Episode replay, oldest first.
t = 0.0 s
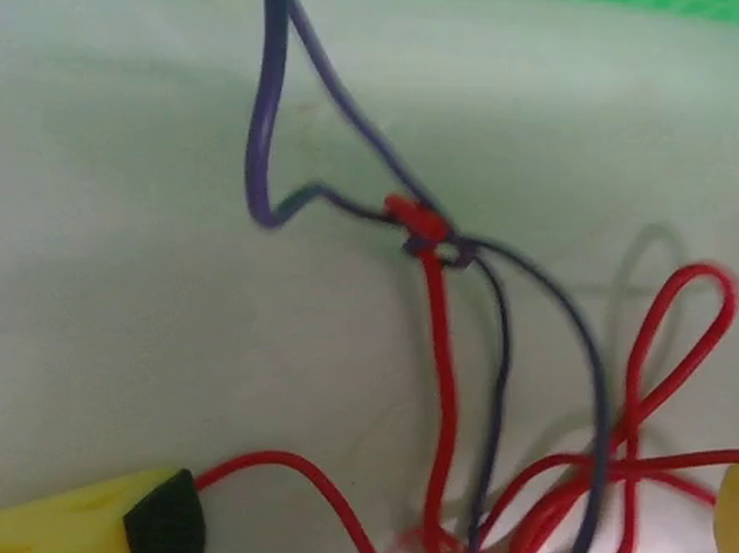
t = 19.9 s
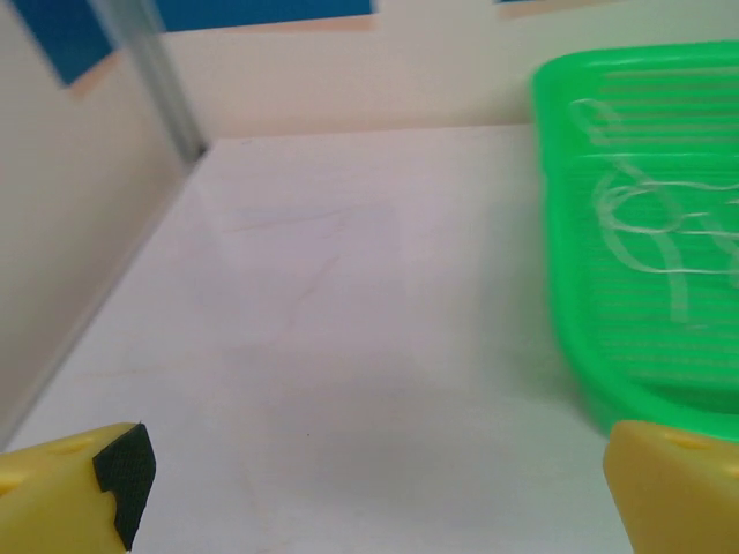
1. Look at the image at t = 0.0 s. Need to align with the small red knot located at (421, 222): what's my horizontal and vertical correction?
Left: 5 millimeters / up: 30 millimeters
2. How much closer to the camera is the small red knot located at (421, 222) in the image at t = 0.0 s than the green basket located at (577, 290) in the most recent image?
128 millimeters
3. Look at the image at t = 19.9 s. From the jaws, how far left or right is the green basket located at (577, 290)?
Right: 106 millimeters
